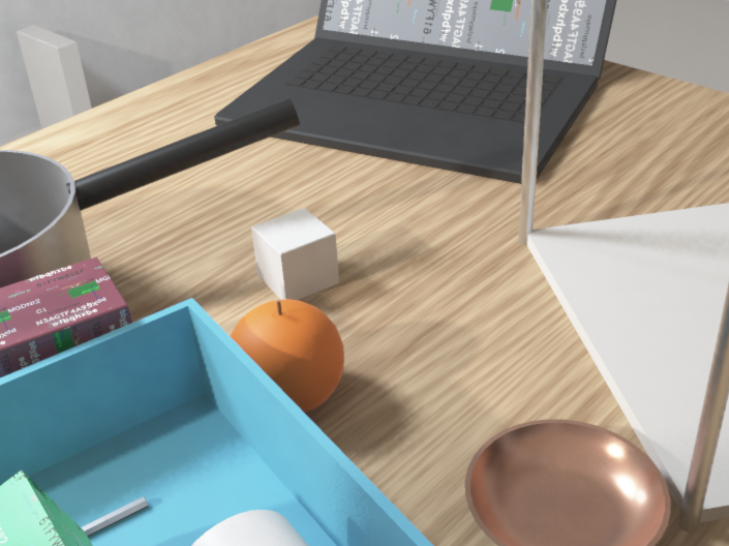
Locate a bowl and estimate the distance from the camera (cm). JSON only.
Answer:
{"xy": [568, 496], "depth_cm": 54.4}

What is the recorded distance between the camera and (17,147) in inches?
37.10

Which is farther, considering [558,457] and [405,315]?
[405,315]

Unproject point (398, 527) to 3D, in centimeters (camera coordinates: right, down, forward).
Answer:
(1.6, 11.7, 44.4)

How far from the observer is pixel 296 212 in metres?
0.729

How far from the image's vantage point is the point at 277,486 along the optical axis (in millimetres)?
562

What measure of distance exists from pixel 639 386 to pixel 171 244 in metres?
0.388

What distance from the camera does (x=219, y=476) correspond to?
0.571m

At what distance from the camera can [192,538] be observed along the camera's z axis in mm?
534

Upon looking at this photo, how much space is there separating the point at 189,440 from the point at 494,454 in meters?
0.188

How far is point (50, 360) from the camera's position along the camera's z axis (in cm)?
55.3

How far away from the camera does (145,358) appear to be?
0.589 meters

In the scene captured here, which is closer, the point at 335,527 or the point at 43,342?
the point at 335,527

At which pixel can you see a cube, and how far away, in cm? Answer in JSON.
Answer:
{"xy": [296, 254], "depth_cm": 69.3}

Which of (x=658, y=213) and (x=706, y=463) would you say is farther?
(x=658, y=213)

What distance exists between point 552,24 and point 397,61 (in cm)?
16.8

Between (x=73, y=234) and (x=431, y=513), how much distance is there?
313 mm

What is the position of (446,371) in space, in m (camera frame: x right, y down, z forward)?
(0.054, 0.066, 0.642)

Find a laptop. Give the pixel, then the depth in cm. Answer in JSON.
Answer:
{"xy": [443, 61], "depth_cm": 103.3}

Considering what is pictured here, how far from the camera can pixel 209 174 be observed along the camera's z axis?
88.0 centimetres
